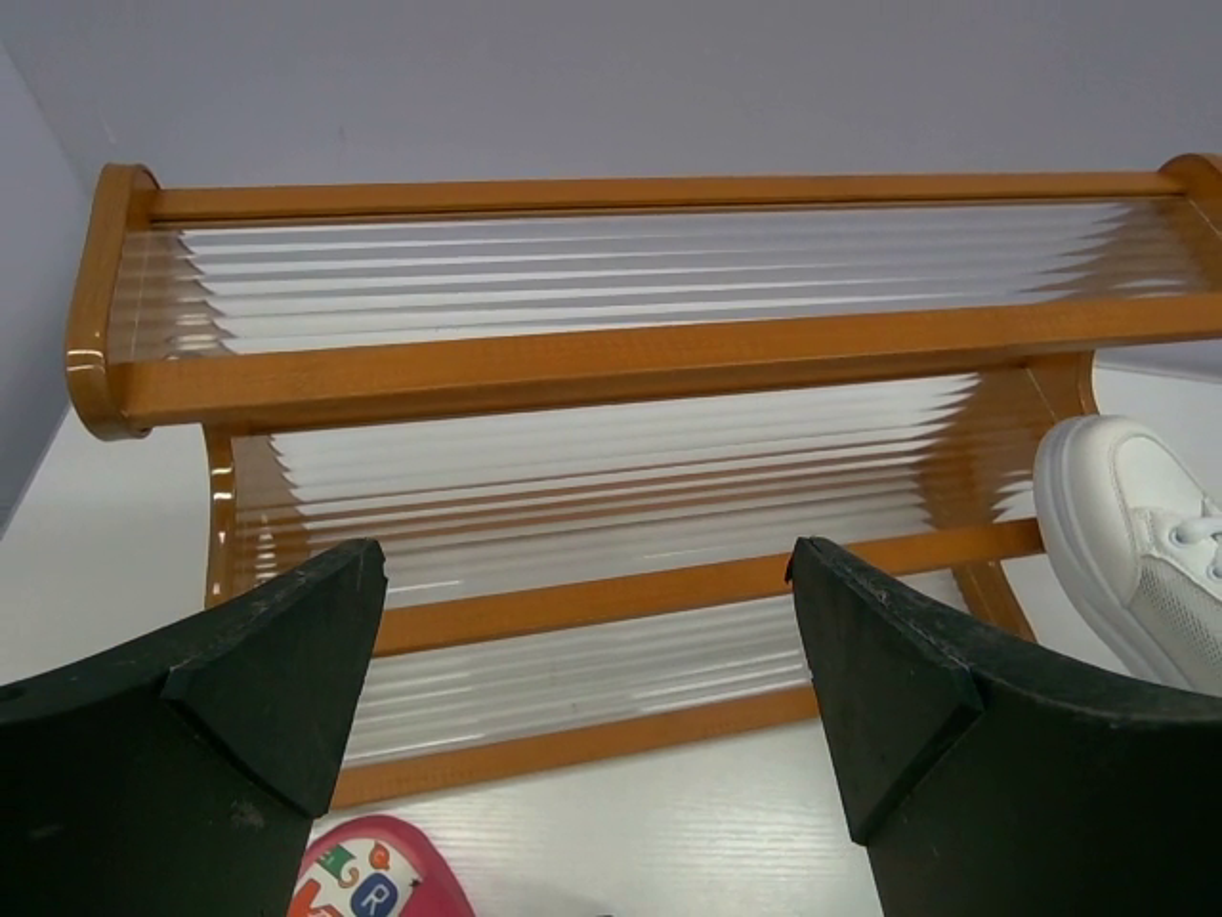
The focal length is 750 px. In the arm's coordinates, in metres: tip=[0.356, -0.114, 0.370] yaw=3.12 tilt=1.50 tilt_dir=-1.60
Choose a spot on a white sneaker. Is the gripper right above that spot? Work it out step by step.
White sneaker: pixel (1131, 526)
Where the gripper would land: (517, 836)
Gap right in the image ≈ 0.261 m
Gap up in the image ≈ 0.098 m
Image right, in the arm's axes = (cos(yaw), sin(yaw)) = (cos(3.12), sin(3.12)) = (-1.000, 0.022)
Image up, in the arm's axes = (-sin(yaw), cos(yaw)) = (-0.022, -1.000)
Move = gap right × image right + gap up × image up = 0.261 × (-1.000, 0.022) + 0.098 × (-0.022, -1.000) = (-0.263, -0.092) m
New position = tip + move = (0.356, -0.114) + (-0.263, -0.092) = (0.093, -0.206) m
Length of the move = √((-0.263)² + (-0.092)²) = 0.279 m
Lined up (within 0.02 m)? 0.279 ≥ 0.02, so no
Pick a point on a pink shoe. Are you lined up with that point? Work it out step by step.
Pink shoe: pixel (375, 868)
Where the gripper would land: (517, 836)
Gap right in the image ≈ -0.075 m
Gap up in the image ≈ -0.022 m
Image right, in the arm's axes = (cos(yaw), sin(yaw)) = (cos(3.12), sin(3.12)) = (-1.000, 0.022)
Image up, in the arm's axes = (-sin(yaw), cos(yaw)) = (-0.022, -1.000)
Move = gap right × image right + gap up × image up = -0.075 × (-1.000, 0.022) + (-0.022) × (-0.022, -1.000) = (0.075, 0.020) m
New position = tip + move = (0.356, -0.114) + (0.075, 0.020) = (0.431, -0.094) m
Length of the move = √(0.075² + 0.020²) = 0.078 m
Lined up (within 0.02 m)? 0.078 ≥ 0.02, so no
